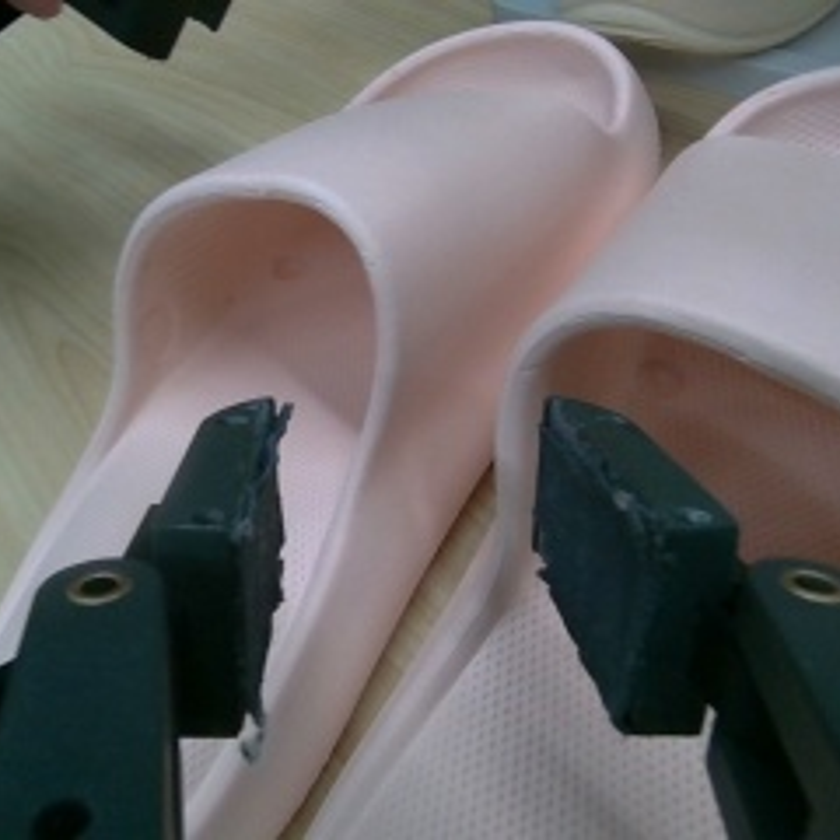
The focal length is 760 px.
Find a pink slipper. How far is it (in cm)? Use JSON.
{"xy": [285, 253], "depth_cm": 21.6}
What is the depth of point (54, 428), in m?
0.250
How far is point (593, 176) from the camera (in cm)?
18.6
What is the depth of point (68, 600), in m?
0.068
